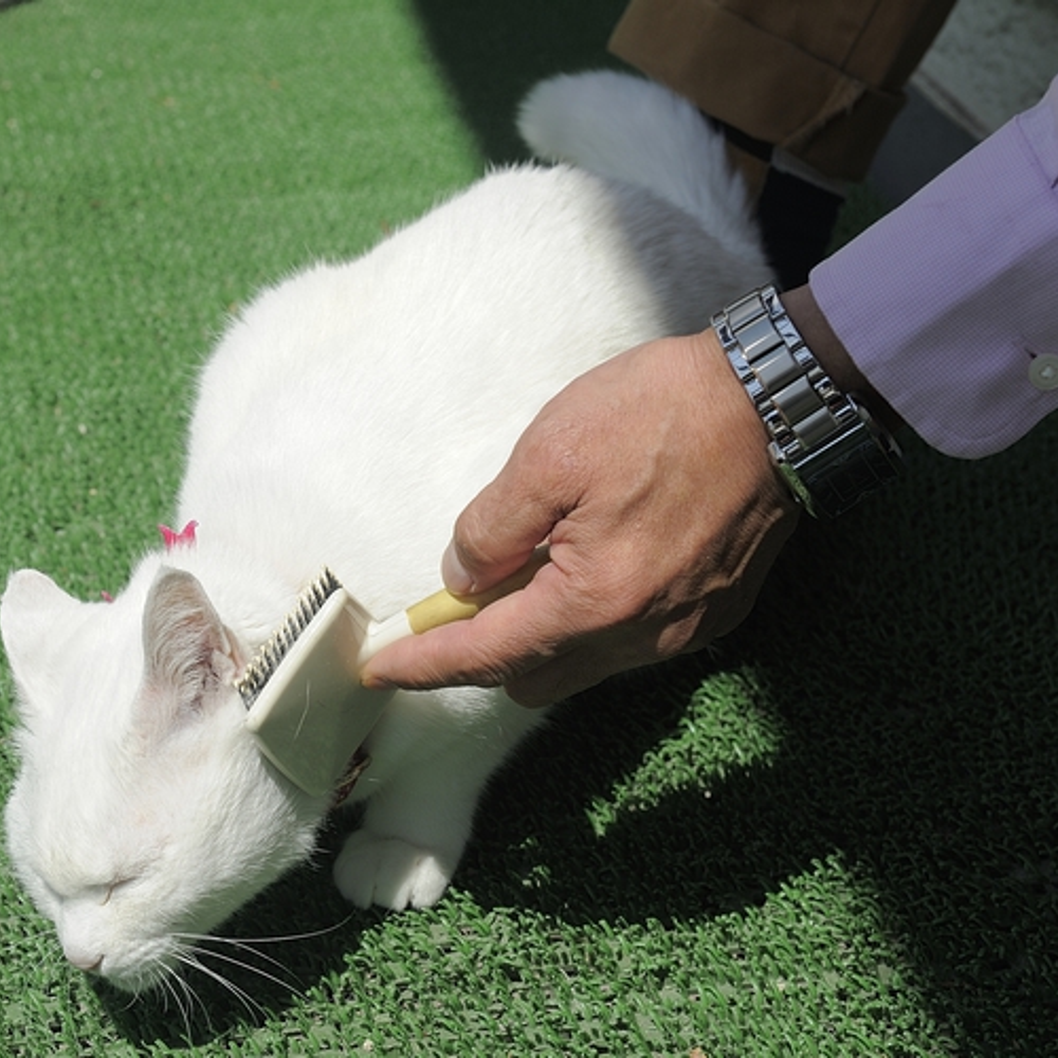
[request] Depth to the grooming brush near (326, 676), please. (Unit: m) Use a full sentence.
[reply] Looking through the camera, the grooming brush near (326, 676) is about 0.460 meters away.
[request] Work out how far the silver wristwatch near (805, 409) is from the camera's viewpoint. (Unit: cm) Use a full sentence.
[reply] In this image, the depth of the silver wristwatch near (805, 409) is roughly 43.6 centimeters.
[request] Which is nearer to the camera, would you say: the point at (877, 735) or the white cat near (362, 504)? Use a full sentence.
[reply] Between the point at (877, 735) and the white cat near (362, 504), the one that comes first in depth is the white cat near (362, 504).
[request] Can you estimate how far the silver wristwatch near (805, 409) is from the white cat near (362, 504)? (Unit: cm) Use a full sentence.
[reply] The silver wristwatch near (805, 409) lies at a distance from the white cat near (362, 504) of about 16.9 centimeters.
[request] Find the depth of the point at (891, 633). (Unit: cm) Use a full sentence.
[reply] From the lens, the point at (891, 633) is about 66.3 centimeters away.
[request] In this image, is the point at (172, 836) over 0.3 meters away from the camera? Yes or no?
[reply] yes
